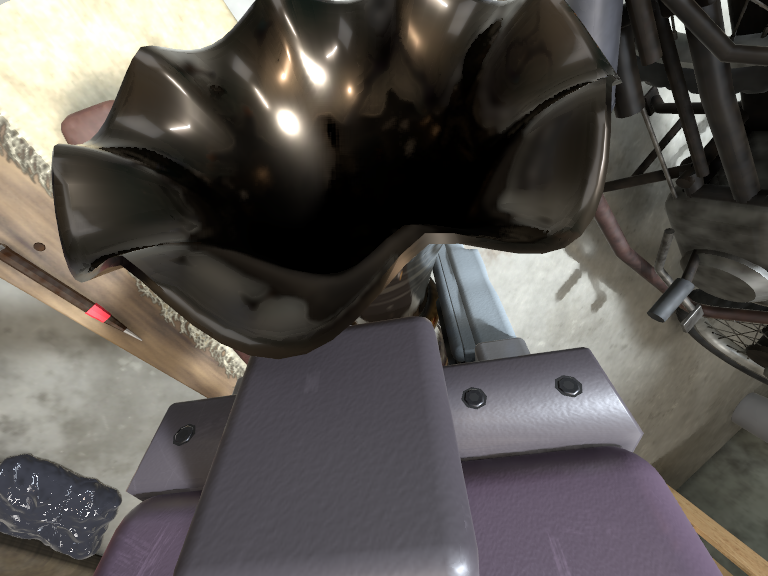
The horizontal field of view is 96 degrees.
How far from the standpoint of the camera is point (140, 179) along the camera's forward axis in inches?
2.72

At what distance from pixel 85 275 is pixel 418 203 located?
91 mm

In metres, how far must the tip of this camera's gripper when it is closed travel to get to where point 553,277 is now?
0.874

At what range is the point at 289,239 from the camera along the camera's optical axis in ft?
0.360

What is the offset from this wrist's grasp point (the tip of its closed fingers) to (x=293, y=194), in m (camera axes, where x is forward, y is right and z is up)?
(-0.045, -0.028, 0.014)

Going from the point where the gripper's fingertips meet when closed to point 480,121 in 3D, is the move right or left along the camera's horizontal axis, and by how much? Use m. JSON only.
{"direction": "right", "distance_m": 0.025}

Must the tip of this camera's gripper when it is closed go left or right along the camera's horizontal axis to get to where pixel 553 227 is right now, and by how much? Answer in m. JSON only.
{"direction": "right", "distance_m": 0.025}

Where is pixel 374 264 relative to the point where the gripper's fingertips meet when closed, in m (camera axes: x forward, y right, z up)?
(-0.113, 0.000, -0.013)

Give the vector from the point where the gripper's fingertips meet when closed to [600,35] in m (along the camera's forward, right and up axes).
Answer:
(0.246, 0.256, 0.281)

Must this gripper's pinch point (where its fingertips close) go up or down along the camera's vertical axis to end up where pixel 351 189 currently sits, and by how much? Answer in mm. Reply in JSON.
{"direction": "up", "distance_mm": 19}

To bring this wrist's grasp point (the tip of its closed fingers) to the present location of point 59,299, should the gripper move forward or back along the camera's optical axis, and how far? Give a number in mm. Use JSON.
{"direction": "forward", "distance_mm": 116}

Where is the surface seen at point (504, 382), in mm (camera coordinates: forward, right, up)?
(68, 24, -19)

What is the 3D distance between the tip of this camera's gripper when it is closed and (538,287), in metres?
0.844

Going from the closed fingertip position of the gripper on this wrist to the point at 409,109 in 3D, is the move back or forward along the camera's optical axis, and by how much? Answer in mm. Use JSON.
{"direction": "back", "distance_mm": 55}

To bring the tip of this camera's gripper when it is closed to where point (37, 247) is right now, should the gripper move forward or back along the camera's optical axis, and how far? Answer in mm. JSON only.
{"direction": "forward", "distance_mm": 99}

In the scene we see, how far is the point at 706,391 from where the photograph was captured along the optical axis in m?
1.614

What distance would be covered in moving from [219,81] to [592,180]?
0.098 meters

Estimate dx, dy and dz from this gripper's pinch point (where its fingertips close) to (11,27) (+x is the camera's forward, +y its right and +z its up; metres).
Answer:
(0.041, -0.214, 0.135)

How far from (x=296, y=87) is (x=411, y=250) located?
88 millimetres

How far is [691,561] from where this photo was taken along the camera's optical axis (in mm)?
43
